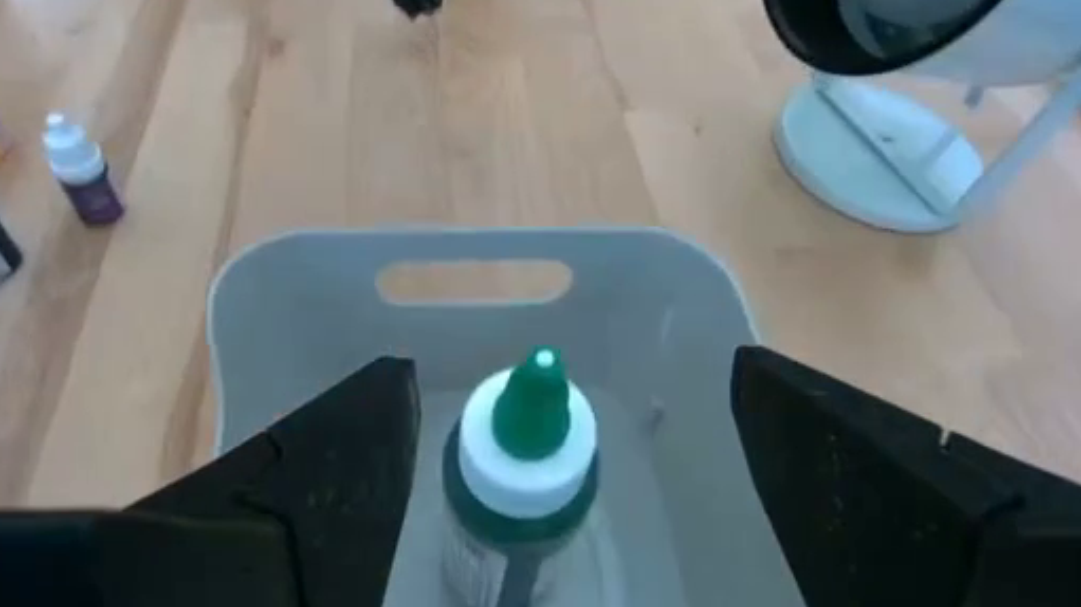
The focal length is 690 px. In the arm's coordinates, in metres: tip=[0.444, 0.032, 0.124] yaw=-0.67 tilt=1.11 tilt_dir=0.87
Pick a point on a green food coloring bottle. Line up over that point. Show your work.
Green food coloring bottle: pixel (521, 474)
Where the gripper would land: (567, 427)
Gap right in the picture ~ -0.008 m
Gap up in the picture ~ -0.003 m
Picture right, in the arm's axes = (cos(yaw), sin(yaw)) = (cos(-0.67), sin(-0.67)) = (0.784, -0.621)
Picture up, in the arm's axes = (-sin(yaw), cos(yaw)) = (0.621, 0.784)
Move = gap right * picture right + gap up * picture up = -0.008 * (0.784, -0.621) + (-0.003) * (0.621, 0.784) = (-0.008, 0.003) m
Goal = tip + move = (0.444, 0.032) + (-0.008, 0.003) = (0.436, 0.035) m
Distance to move = sqrt((-0.008)**2 + 0.003**2) = 0.009 m
Already lined up (within 0.02 m)? 0.009 < 0.02, so yes
